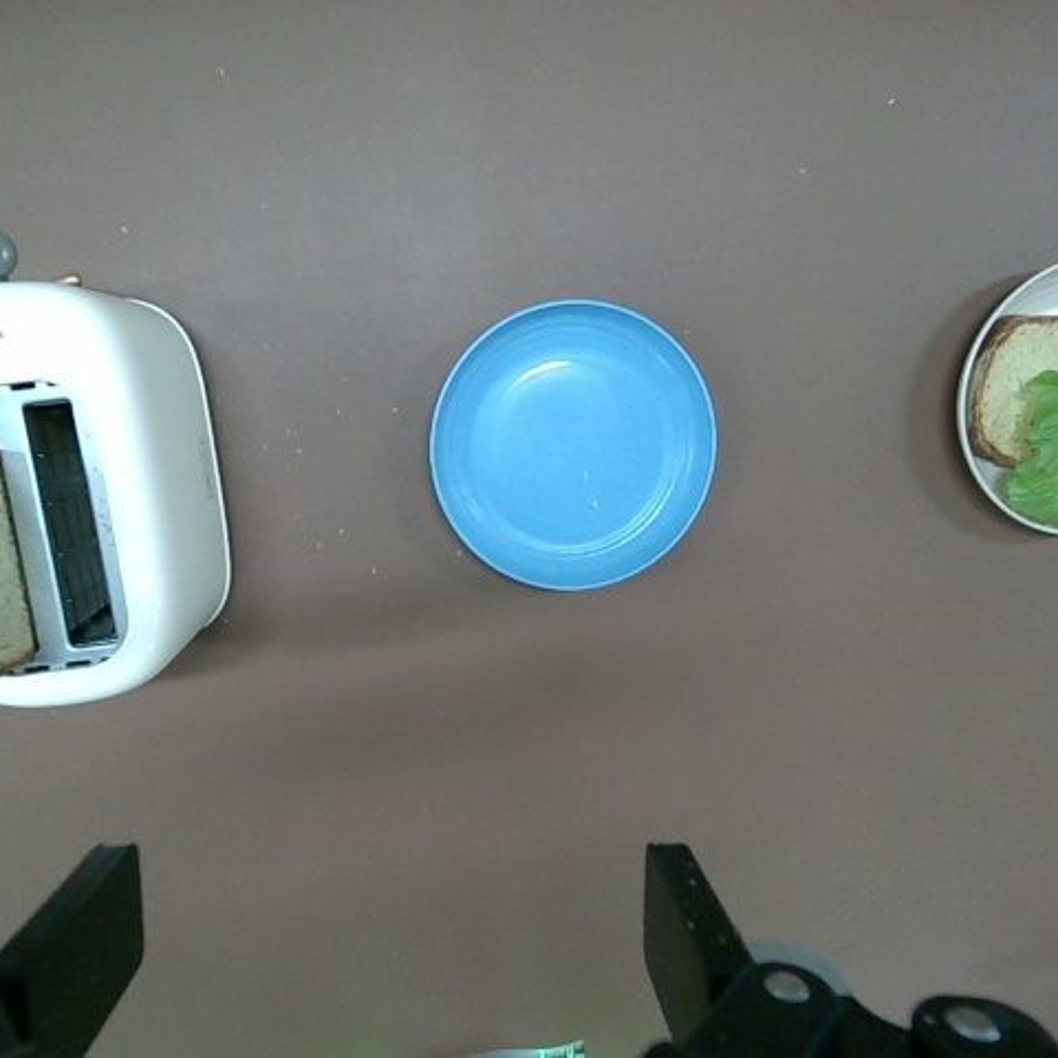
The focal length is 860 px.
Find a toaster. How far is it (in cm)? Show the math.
Location: (82, 380)
Edge pixels: (21, 284), (98, 697)
Apparent size = √((98 - 21)² + (697 - 284)²) = 420 px
True size ≈ 21.6 cm
Depth = focal length × true size / apparent size = 860 × 21.6 / 420 = 44.2 cm
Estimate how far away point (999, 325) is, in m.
0.603
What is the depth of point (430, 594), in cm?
62.5
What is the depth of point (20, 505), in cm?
44.2
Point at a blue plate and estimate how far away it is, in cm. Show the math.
Location: (571, 452)
Edge pixels: (573, 300), (573, 589)
Apparent size = 589 - 300 = 289 px
True size ≈ 20.0 cm
Depth = focal length × true size / apparent size = 860 × 20.0 / 289 = 59.5 cm
